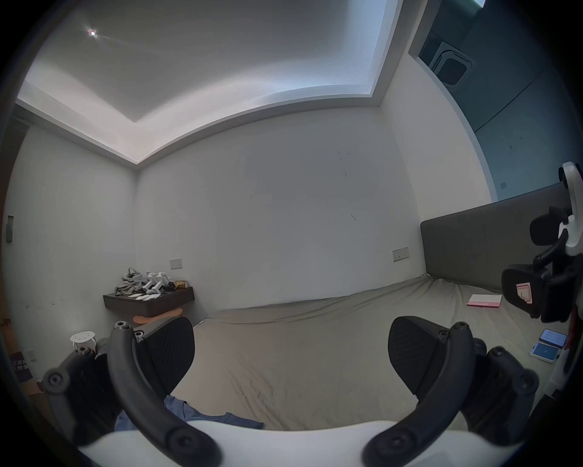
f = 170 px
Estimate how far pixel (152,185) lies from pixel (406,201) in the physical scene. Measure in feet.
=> 9.4
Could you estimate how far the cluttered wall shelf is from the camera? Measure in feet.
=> 3.3
